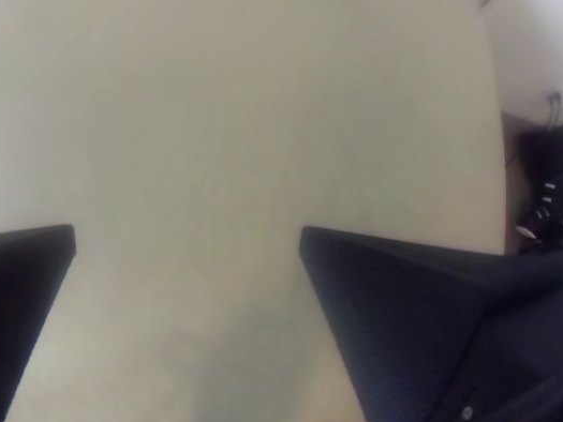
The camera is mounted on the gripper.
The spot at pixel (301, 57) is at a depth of 33.2 cm.
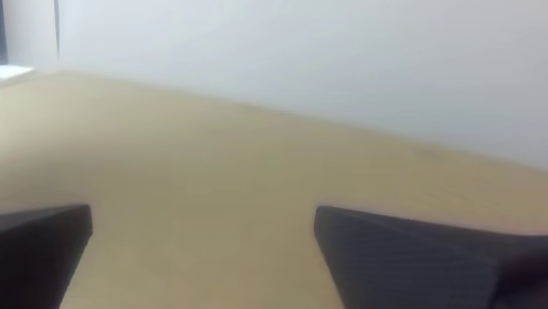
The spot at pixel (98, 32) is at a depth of 104.7 cm.
